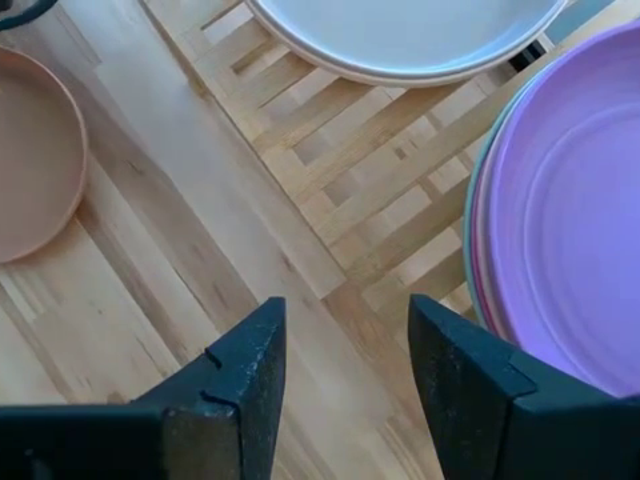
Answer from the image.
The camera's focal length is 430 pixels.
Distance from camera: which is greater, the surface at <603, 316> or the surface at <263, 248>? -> The surface at <263, 248>
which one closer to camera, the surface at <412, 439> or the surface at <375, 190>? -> The surface at <375, 190>
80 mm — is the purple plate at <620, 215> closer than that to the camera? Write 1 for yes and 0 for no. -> 0
